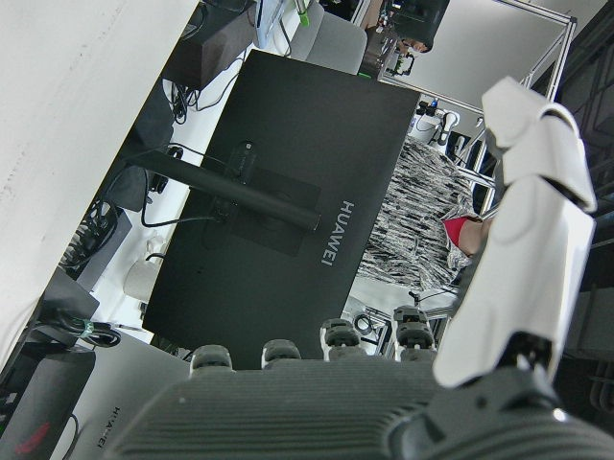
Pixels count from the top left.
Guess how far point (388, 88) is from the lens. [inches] 28.9
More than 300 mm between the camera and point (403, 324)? No.
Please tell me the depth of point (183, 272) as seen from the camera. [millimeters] 754
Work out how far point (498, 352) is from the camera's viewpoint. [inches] 3.3
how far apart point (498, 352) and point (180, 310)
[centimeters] 72.1
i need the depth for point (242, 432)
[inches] 3.6
